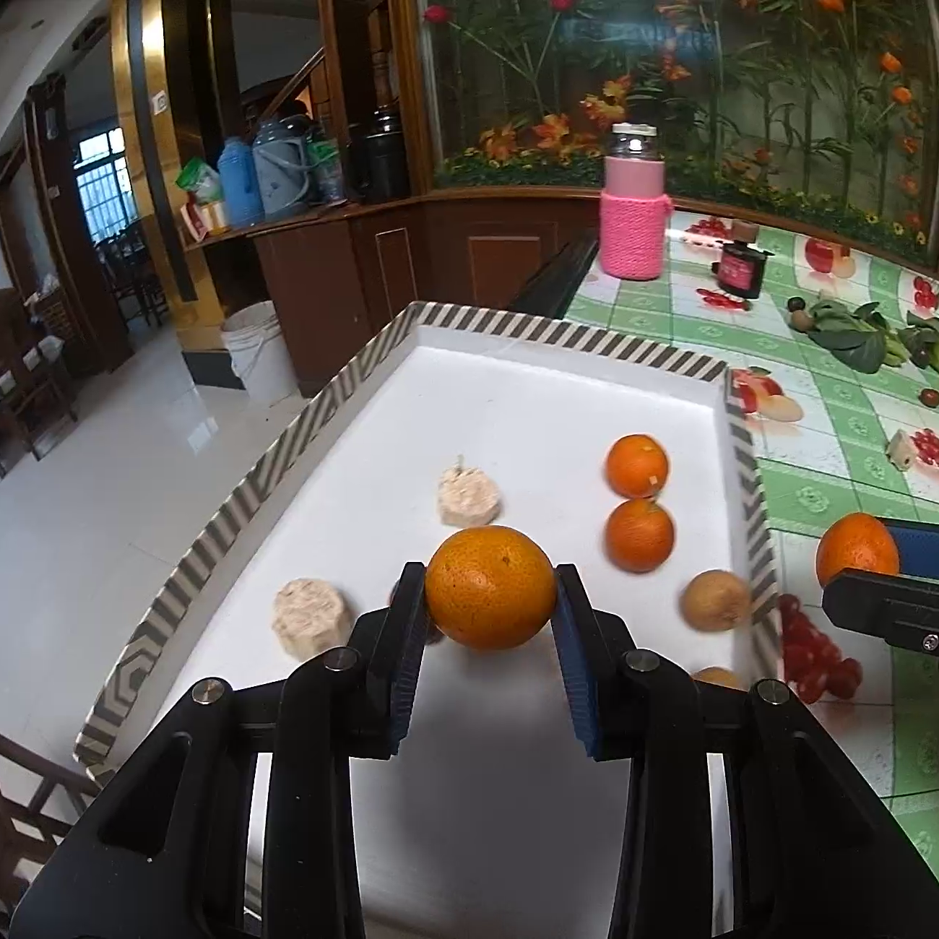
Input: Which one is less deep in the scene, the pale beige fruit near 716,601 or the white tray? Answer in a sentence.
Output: Comparing the pale beige fruit near 716,601 with the white tray, the nearer to the camera is the white tray.
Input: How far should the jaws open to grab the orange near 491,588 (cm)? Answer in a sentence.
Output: The width of the orange near 491,588 is 3.2 cm.
